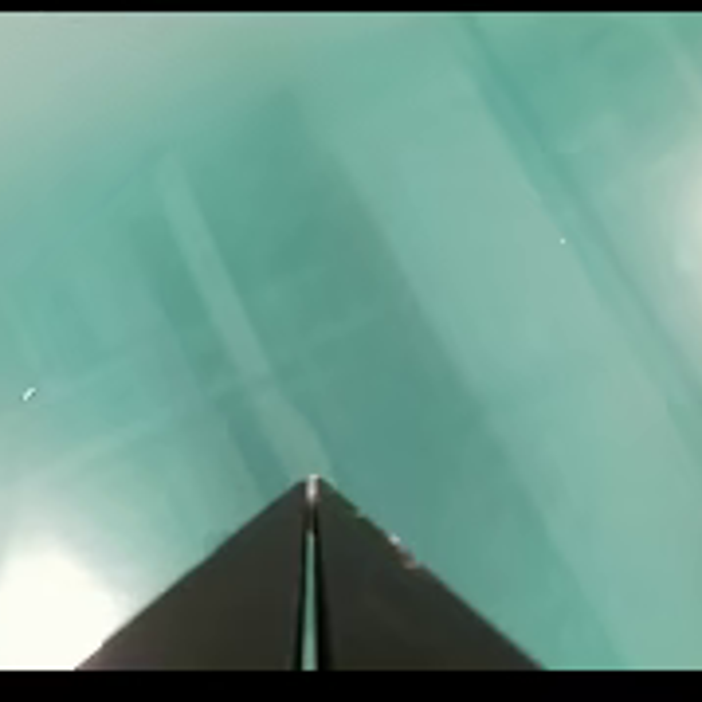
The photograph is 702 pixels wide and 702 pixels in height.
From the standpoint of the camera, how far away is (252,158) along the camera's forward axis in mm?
509

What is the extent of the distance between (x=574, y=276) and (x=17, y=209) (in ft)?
0.97

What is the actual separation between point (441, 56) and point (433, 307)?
145mm

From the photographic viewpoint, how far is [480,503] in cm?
46.3

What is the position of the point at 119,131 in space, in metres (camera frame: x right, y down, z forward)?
(-0.126, -0.120, 0.511)

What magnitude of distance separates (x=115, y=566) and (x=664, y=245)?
1.068 feet

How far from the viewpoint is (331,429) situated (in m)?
0.47

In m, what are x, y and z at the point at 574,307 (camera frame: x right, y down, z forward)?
(0.115, -0.022, 0.489)

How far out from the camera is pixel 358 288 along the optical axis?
0.49 meters

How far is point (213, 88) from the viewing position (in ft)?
1.71

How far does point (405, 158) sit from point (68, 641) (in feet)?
0.98

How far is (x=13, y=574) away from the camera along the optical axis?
17.81 inches

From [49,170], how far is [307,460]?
210mm

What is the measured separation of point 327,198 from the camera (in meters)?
0.50

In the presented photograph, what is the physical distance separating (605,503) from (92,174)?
317 millimetres

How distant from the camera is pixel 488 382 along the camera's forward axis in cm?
47.8

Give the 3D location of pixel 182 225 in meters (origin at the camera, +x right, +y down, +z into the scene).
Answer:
(-0.089, -0.067, 0.498)

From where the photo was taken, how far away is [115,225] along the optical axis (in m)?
0.50
